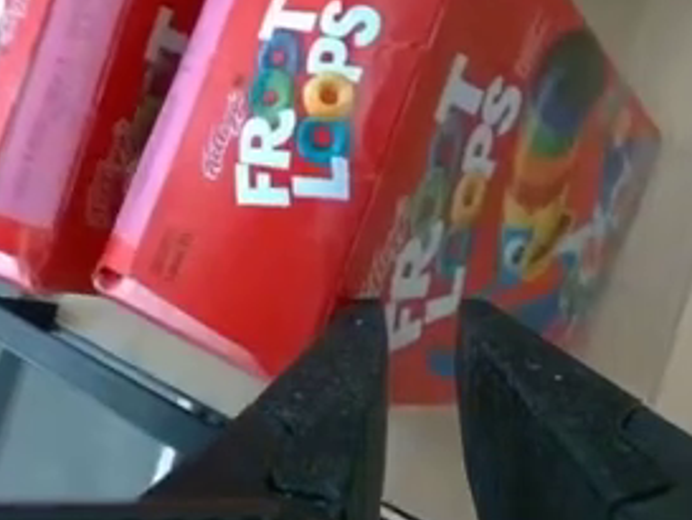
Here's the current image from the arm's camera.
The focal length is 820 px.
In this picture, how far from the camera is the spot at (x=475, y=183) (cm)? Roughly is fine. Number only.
13

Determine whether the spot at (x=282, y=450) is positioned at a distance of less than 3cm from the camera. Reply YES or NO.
NO.

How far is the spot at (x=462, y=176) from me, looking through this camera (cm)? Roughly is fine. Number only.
12

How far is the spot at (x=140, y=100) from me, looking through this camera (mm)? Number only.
140

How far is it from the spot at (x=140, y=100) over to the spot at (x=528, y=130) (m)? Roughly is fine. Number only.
0.07

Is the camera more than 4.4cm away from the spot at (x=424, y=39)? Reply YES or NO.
YES.

